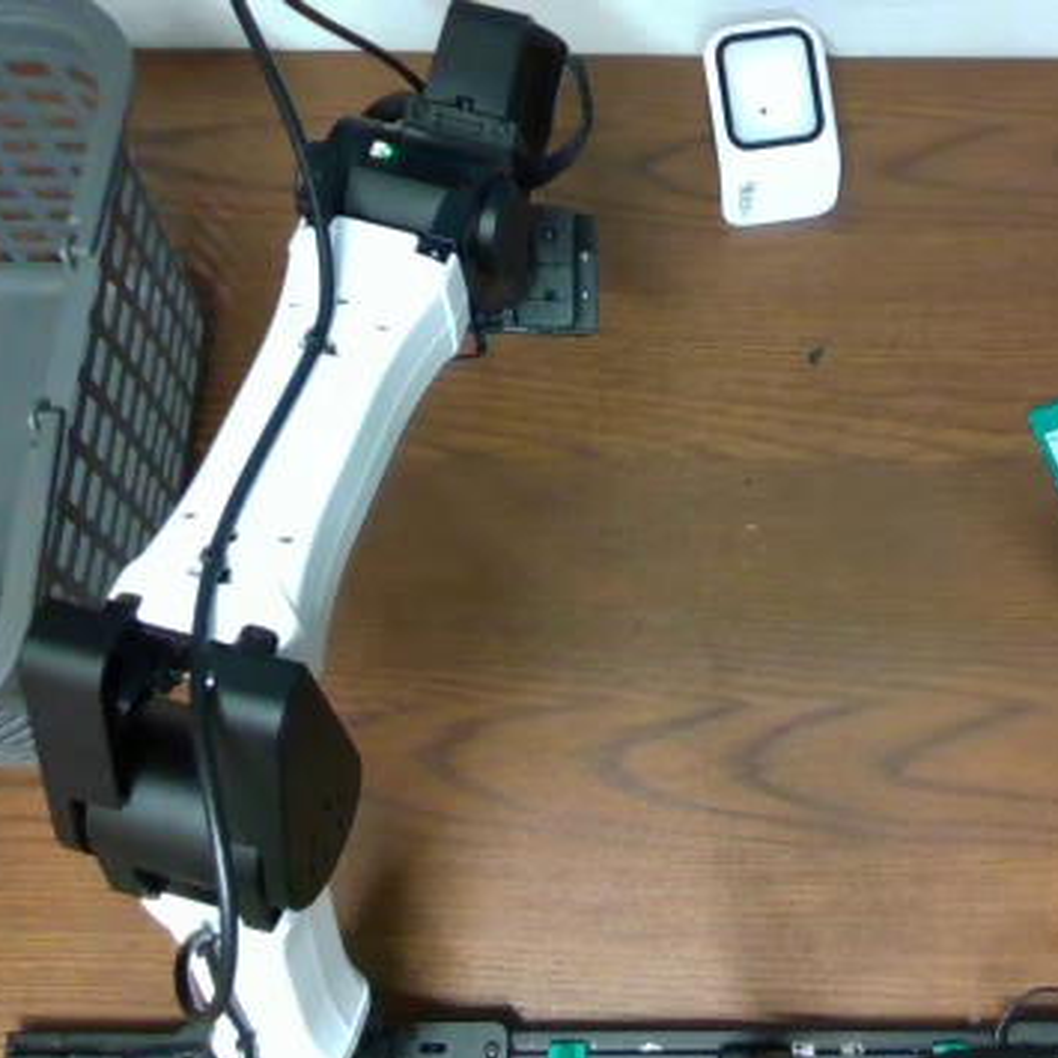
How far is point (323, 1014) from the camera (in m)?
0.642
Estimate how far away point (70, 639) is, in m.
0.440
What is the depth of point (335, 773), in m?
0.498
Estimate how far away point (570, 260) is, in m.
0.724
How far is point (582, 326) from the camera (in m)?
0.746
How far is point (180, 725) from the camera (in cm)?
49.5
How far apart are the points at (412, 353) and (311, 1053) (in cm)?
33.9
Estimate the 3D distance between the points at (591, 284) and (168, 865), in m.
0.388
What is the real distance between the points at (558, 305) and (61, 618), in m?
0.346
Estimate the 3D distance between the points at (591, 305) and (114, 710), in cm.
35.3
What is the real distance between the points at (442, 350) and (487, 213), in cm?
5.8
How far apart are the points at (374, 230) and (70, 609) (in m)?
0.182
